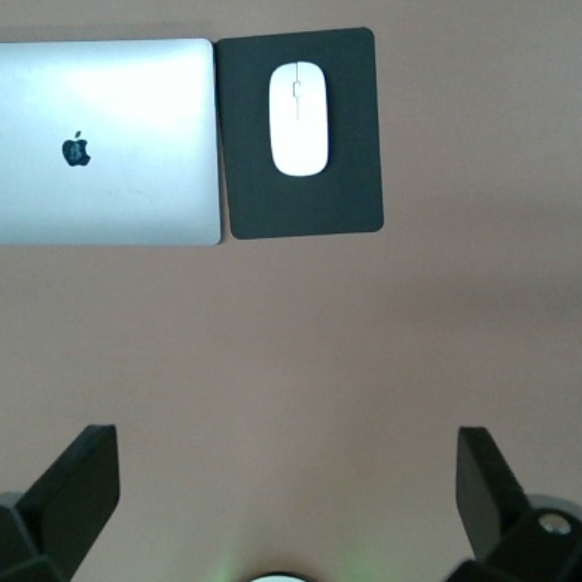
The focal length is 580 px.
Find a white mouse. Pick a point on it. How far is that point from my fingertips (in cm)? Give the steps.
Where the fingertips would meet: at (287, 456), depth ≈ 16.4 cm
White mouse: at (298, 119), depth ≈ 58.9 cm
Ahead = object depth - fingertip depth = 58.9 - 16.4 = 42.5 cm
Right of the fingertips ≈ -1.5 cm
Down from the fingertips ≈ -18.3 cm
Distance = √(ahead² + right² + down²) = √(42.5² + (-1.5)² + (-18.3)²) = 46.3 cm
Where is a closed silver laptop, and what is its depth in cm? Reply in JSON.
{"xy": [73, 143], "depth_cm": 60.4}
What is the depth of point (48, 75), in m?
0.592
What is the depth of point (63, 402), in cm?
66.9
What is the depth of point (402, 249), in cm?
61.8
